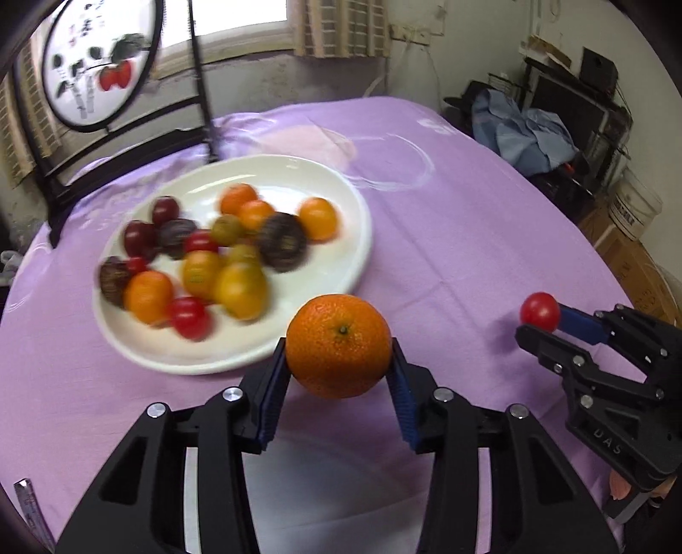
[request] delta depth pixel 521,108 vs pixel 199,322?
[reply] 0.757 metres farther.
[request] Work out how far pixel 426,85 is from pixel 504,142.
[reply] approx 0.485 metres
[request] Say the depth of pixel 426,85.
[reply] Depth: 0.901 metres.
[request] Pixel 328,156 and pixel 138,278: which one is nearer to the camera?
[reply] Pixel 138,278 is closest.
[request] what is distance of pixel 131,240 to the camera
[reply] Its depth is about 0.184 metres.
